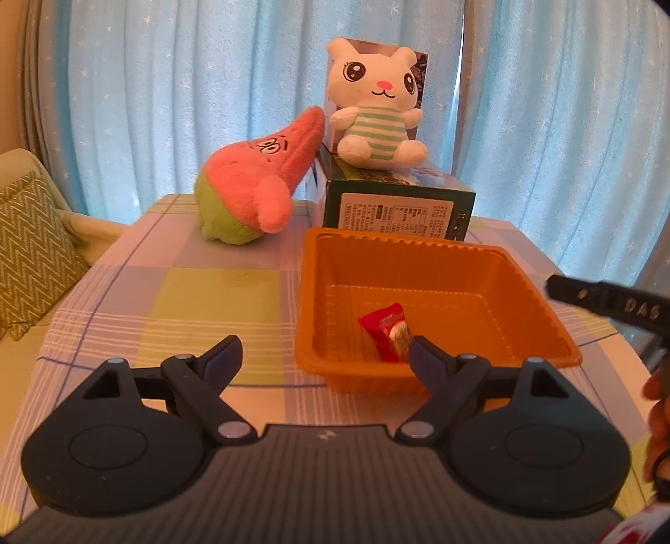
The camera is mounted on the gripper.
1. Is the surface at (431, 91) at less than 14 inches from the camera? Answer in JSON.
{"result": false}
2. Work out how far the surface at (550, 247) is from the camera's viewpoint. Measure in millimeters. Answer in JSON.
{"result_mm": 693}
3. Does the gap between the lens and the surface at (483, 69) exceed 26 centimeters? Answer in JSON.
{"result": true}
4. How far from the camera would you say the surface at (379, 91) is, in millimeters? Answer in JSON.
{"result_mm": 328}
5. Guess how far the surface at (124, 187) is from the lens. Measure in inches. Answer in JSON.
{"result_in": 34.6}
